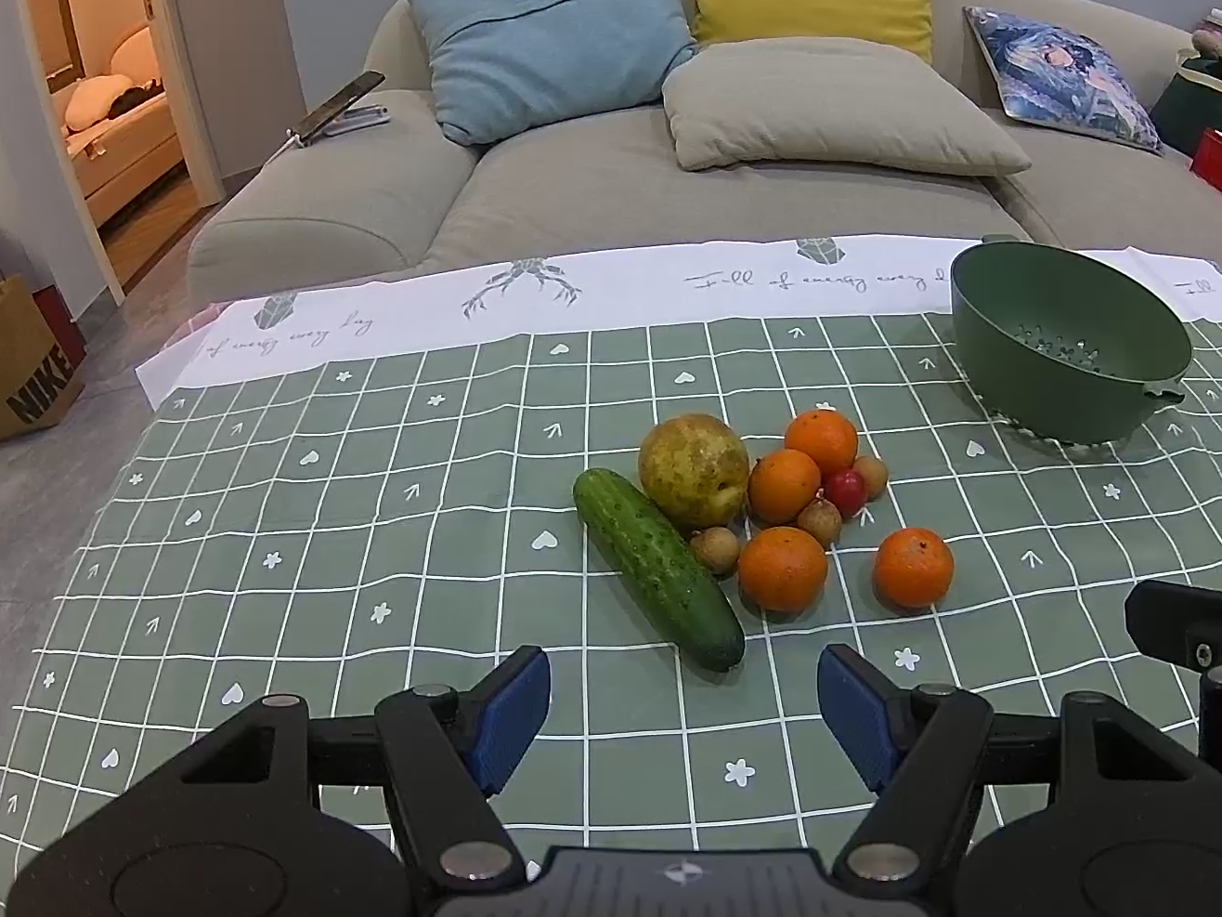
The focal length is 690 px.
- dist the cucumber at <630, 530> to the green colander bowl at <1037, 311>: 40.7cm.
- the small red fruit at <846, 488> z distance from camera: 39.5cm.
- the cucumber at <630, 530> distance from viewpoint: 36.3cm.
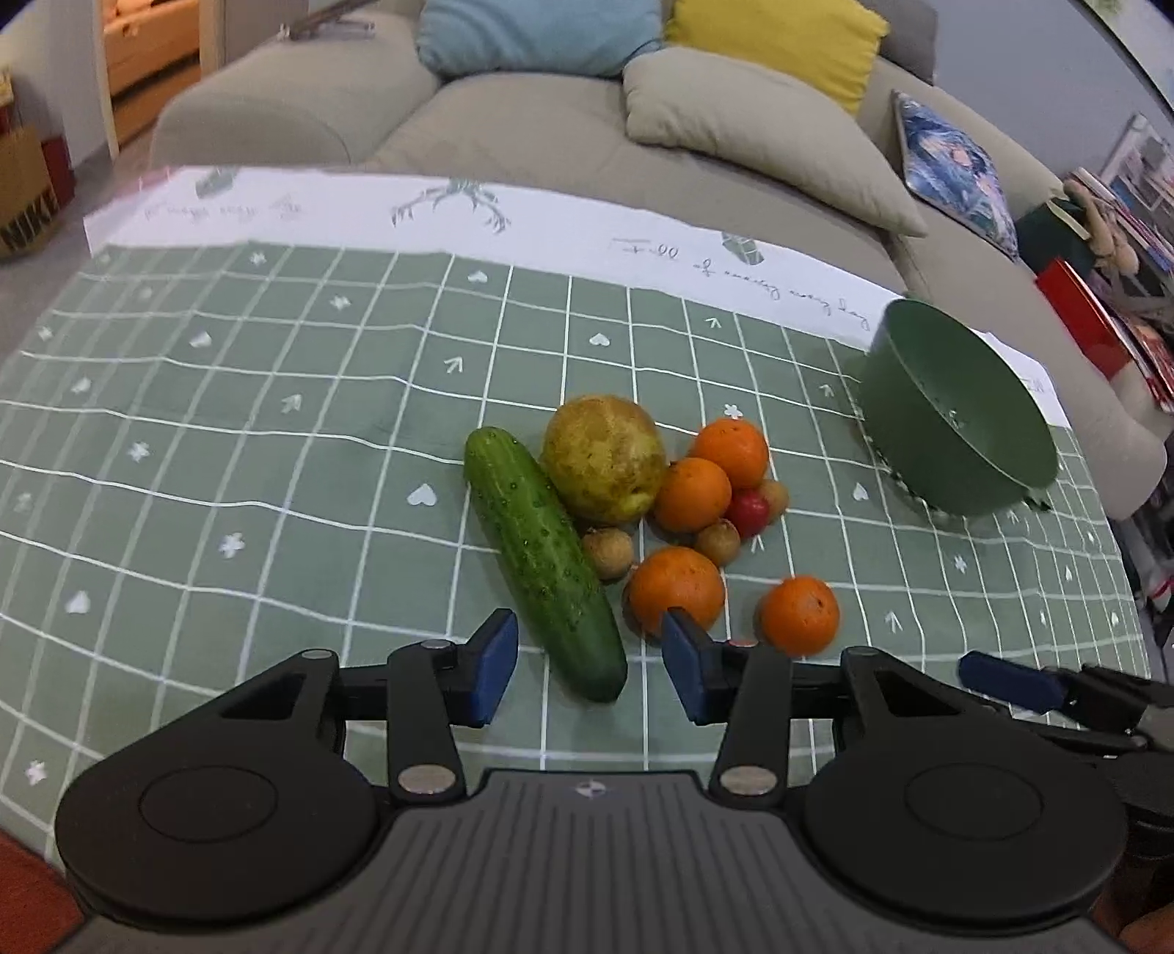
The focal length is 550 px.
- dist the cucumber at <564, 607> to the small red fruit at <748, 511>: 12.3cm.
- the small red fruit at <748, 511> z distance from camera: 29.5cm.
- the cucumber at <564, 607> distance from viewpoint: 23.1cm.
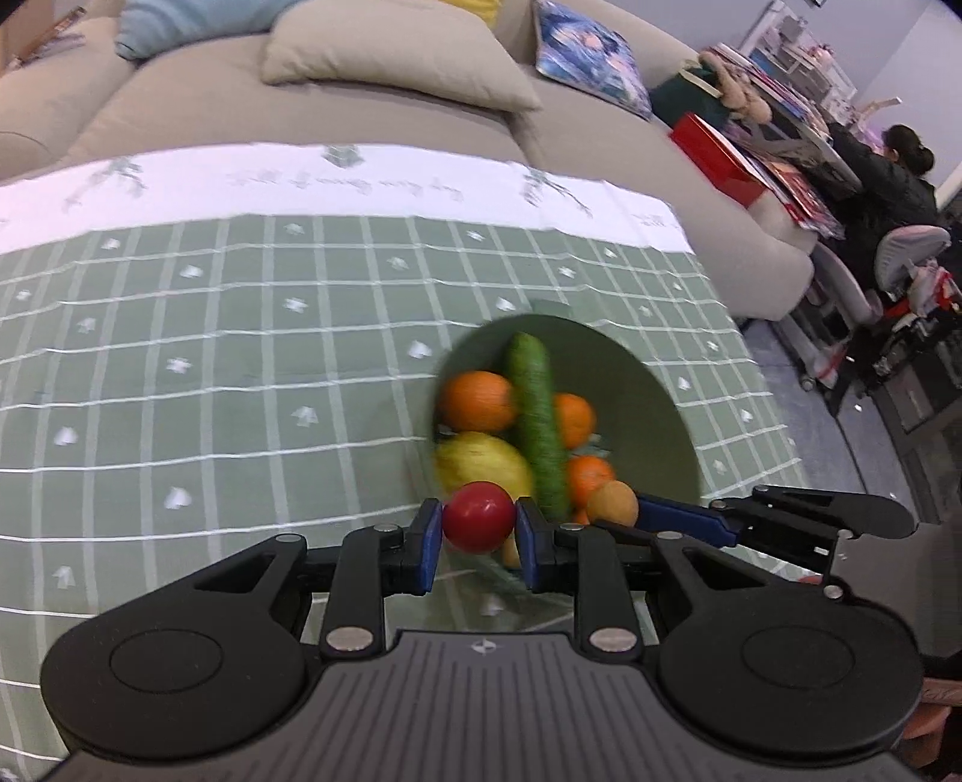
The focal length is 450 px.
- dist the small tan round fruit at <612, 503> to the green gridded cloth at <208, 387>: 27.1cm.
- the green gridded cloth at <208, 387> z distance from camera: 27.4cm.
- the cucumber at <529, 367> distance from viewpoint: 29.7cm.
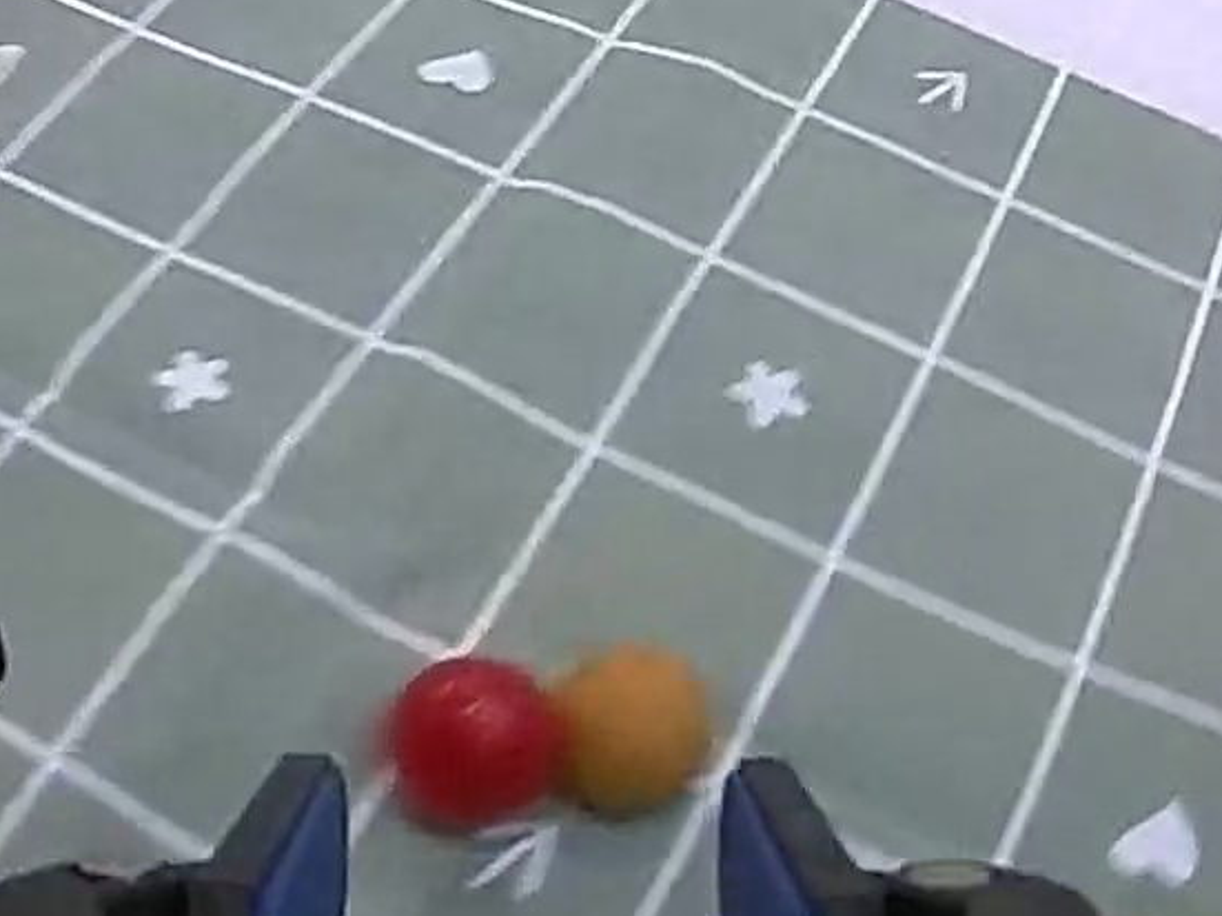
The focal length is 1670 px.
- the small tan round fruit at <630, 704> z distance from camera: 25.1cm.
